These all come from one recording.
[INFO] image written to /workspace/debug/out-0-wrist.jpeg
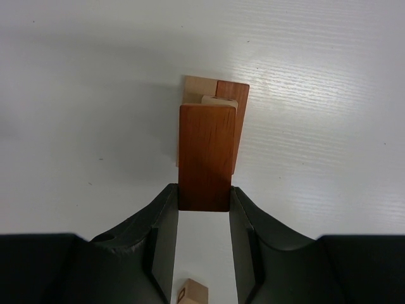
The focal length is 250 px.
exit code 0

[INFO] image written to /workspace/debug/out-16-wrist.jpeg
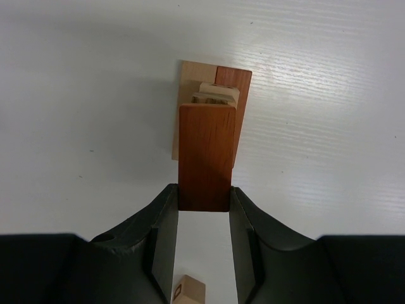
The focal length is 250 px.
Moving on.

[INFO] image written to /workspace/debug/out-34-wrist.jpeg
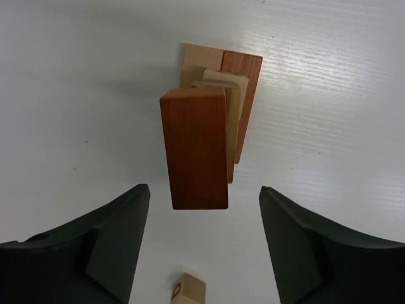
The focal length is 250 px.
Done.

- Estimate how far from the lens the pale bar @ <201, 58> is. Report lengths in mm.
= 188
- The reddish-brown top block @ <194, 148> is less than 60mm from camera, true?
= No.
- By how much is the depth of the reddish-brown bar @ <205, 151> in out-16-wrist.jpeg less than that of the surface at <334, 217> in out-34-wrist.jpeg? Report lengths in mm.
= 117
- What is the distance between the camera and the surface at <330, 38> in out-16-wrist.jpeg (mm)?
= 209
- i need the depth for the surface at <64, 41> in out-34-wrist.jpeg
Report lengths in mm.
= 200
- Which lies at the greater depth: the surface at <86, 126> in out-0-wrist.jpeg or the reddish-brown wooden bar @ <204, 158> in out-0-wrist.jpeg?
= surface at <86, 126> in out-0-wrist.jpeg
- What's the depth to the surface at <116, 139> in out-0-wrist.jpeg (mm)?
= 261
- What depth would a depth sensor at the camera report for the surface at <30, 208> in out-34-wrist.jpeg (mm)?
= 264
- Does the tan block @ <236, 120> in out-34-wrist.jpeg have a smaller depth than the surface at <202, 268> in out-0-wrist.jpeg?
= Yes.
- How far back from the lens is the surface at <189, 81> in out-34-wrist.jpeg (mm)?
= 195
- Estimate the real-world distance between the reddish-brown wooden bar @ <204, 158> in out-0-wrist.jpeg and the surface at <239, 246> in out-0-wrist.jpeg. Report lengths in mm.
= 52
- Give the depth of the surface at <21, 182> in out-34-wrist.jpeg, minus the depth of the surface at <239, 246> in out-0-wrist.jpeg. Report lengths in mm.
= 152
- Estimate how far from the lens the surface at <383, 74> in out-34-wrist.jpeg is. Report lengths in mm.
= 198
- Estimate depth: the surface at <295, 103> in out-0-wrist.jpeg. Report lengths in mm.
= 244
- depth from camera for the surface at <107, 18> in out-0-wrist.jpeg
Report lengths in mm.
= 226
